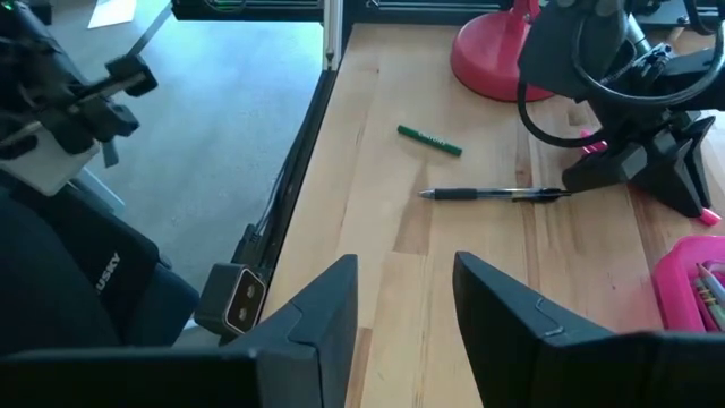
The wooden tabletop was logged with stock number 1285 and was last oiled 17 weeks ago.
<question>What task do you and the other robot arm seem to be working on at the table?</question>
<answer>Tidying up pens and crayons</answer>
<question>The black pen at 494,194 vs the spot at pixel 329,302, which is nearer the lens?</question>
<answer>the spot at pixel 329,302</answer>
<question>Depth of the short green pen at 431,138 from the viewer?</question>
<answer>38.5 cm</answer>
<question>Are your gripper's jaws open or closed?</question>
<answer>Open</answer>
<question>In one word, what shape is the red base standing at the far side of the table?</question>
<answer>Round</answer>
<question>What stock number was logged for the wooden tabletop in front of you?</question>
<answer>1285</answer>
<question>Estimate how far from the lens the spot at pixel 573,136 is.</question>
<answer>38.1 cm</answer>
